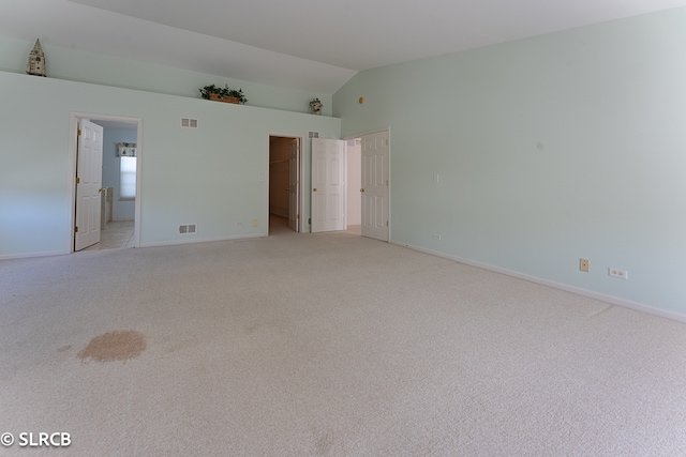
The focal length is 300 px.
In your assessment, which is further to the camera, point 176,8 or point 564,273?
point 176,8

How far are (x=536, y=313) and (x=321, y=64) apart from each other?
17.9ft

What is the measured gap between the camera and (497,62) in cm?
363

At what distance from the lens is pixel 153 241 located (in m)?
4.99

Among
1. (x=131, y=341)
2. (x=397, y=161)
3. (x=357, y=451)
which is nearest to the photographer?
(x=357, y=451)

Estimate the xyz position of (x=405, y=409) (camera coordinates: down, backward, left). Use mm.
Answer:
(819, -1369, -283)

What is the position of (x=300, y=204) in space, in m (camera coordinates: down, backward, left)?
(-0.51, -6.57, 0.92)

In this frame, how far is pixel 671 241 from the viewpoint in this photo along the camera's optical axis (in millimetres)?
2486

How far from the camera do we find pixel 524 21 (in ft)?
10.1

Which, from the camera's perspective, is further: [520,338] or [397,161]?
[397,161]

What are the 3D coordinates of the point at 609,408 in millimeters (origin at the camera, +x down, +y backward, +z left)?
(834, -1402, -1233)

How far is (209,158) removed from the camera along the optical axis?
5.36m

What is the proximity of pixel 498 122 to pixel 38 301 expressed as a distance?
500 cm

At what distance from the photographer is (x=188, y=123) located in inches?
202

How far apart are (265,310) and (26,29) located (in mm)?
5282

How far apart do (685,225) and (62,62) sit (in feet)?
25.1

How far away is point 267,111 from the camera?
5.89 meters

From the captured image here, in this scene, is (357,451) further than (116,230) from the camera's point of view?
No

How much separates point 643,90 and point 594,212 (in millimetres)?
1082

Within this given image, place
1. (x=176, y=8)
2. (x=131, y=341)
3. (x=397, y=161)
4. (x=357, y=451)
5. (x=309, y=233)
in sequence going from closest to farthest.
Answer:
(x=357, y=451) → (x=131, y=341) → (x=176, y=8) → (x=397, y=161) → (x=309, y=233)

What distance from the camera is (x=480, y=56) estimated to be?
12.6ft

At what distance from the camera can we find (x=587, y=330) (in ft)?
7.29

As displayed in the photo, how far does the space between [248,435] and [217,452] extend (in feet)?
0.41
